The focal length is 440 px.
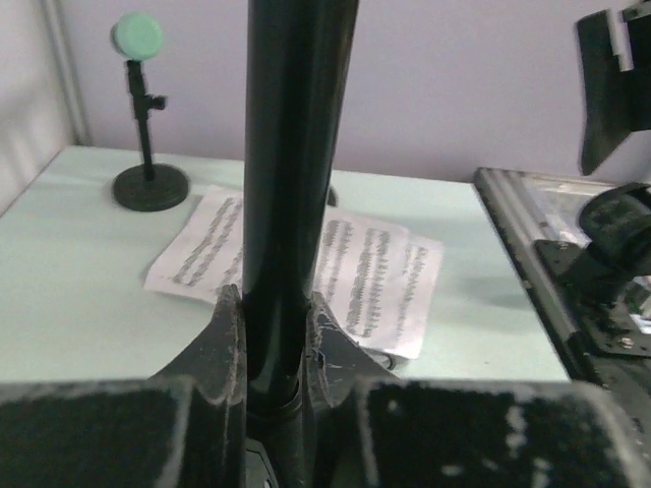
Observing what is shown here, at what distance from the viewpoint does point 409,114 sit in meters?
0.76

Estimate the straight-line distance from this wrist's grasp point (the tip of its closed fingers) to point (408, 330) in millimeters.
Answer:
379

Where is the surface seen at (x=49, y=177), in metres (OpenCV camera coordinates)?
(-0.420, -0.101, 0.628)

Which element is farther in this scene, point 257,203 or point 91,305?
point 91,305

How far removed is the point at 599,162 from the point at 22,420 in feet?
1.31

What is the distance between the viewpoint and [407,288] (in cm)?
55.6

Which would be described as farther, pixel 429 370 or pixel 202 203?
pixel 202 203

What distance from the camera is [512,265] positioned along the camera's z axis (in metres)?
0.62

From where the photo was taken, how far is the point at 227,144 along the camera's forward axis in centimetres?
77.7

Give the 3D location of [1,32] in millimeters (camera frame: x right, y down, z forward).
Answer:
(-423, -277, 531)

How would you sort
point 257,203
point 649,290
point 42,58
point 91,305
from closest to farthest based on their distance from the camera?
point 257,203 < point 91,305 < point 649,290 < point 42,58

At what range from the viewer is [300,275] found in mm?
101

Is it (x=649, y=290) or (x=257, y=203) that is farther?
(x=649, y=290)

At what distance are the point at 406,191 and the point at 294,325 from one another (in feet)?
2.12

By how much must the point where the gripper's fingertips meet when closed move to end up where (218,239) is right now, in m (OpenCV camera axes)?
(-0.129, -0.024, 0.422)

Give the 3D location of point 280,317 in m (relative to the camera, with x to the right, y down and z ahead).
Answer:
(-0.011, 0.018, 0.108)

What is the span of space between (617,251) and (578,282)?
7.7 cm

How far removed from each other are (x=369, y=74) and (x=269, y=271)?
0.67m

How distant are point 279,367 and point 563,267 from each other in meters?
0.62

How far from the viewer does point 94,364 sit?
410mm

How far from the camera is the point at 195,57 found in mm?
676

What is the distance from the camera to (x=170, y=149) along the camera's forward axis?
77.8 cm

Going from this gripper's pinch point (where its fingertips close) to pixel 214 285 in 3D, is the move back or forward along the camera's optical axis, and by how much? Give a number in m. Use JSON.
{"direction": "forward", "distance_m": 0.360}

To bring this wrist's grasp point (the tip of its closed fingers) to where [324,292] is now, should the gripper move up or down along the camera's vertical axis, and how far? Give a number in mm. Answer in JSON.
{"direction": "down", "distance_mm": 40}

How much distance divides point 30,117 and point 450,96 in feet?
2.15

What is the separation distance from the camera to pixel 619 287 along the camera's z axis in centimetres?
54.1

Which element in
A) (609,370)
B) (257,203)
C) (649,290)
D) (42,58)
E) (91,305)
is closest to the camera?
(257,203)
